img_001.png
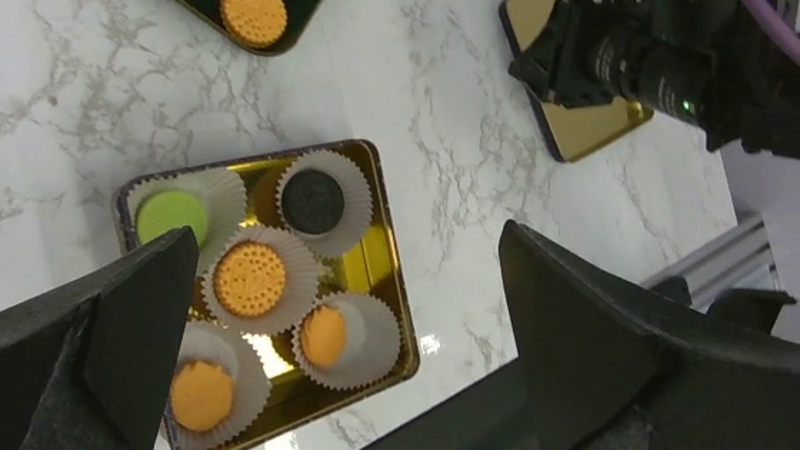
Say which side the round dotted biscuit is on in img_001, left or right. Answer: left
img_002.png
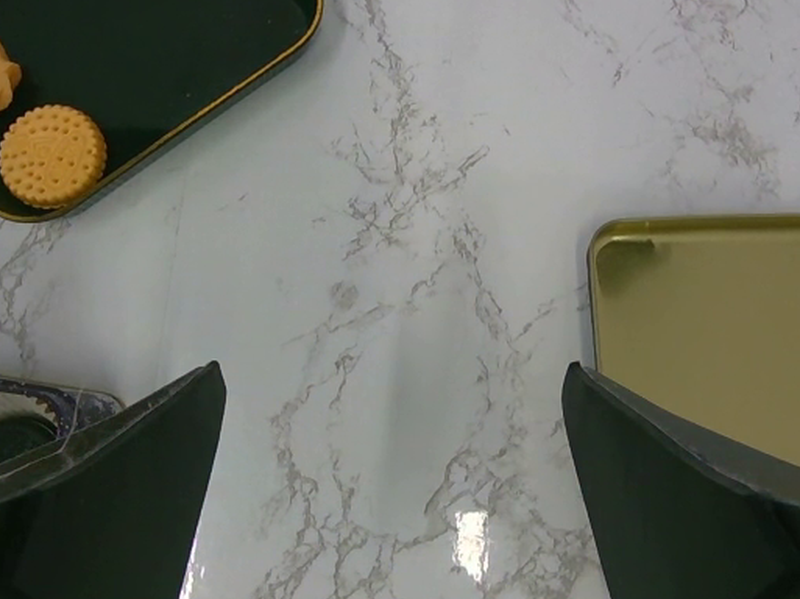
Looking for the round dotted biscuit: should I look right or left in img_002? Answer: left
